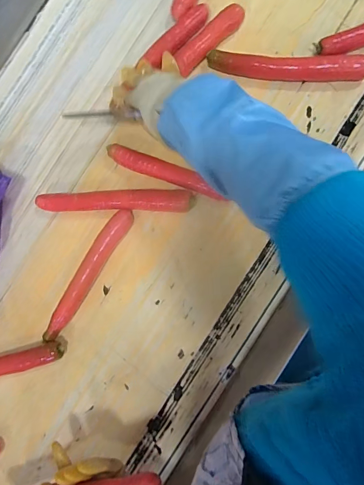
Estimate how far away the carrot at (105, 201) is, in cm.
55.8
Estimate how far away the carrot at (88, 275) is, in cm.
55.4
